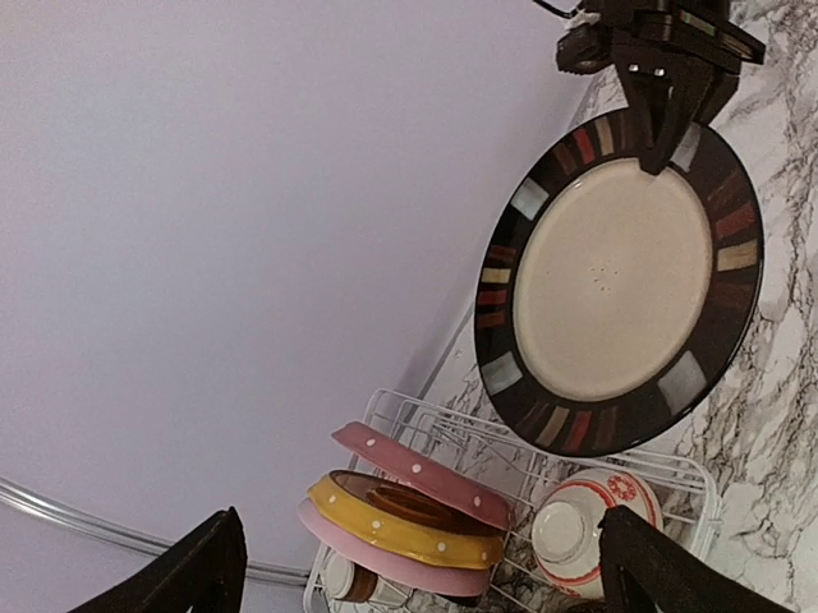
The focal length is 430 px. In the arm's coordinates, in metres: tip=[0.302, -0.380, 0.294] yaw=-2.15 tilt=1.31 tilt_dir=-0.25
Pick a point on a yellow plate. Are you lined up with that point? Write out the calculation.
Yellow plate: pixel (390, 516)
Where the gripper would land, going straight down: (728, 550)
Gap right in the picture ≈ -0.187 m
Gap up in the picture ≈ 0.067 m
Picture right, in the arm's axes = (cos(yaw), sin(yaw)) = (cos(-2.15), sin(-2.15)) = (-0.547, -0.837)
Picture up, in the arm's axes = (-sin(yaw), cos(yaw)) = (0.837, -0.547)
Move = gap right * picture right + gap up * picture up = -0.187 * (-0.547, -0.837) + 0.067 * (0.837, -0.547) = (0.158, 0.120) m
New position = tip + move = (0.302, -0.380) + (0.158, 0.120) = (0.460, -0.260) m
Distance to move = sqrt(0.158^2 + 0.120^2) = 0.198 m
Lined up (within 0.02 m)? 0.198 >= 0.02, so no
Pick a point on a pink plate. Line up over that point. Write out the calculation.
Pink plate: pixel (432, 479)
Where the gripper would land, going straight down: (728, 550)
Gap right in the picture ≈ -0.153 m
Gap up in the picture ≈ 0.092 m
Picture right, in the arm's axes = (cos(yaw), sin(yaw)) = (cos(-2.15), sin(-2.15)) = (-0.547, -0.837)
Picture up, in the arm's axes = (-sin(yaw), cos(yaw)) = (0.837, -0.547)
Move = gap right * picture right + gap up * picture up = -0.153 * (-0.547, -0.837) + 0.092 * (0.837, -0.547) = (0.161, 0.078) m
New position = tip + move = (0.302, -0.380) + (0.161, 0.078) = (0.463, -0.302) m
Distance to move = sqrt(0.161^2 + 0.078^2) = 0.179 m
Lined up to begin with (within 0.02 m)? 0.179 >= 0.02, so no
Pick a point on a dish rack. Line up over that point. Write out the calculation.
Dish rack: pixel (476, 446)
Where the gripper would land, going straight down: (728, 550)
Gap right in the picture ≈ -0.247 m
Gap up in the picture ≈ 0.195 m
Picture right, in the arm's axes = (cos(yaw), sin(yaw)) = (cos(-2.15), sin(-2.15)) = (-0.547, -0.837)
Picture up, in the arm's axes = (-sin(yaw), cos(yaw)) = (0.837, -0.547)
Move = gap right * picture right + gap up * picture up = -0.247 * (-0.547, -0.837) + 0.195 * (0.837, -0.547) = (0.298, 0.100) m
New position = tip + move = (0.302, -0.380) + (0.298, 0.100) = (0.600, -0.280) m
Distance to move = sqrt(0.298^2 + 0.100^2) = 0.314 m
Lined up to begin with (within 0.02 m)? 0.314 >= 0.02, so no
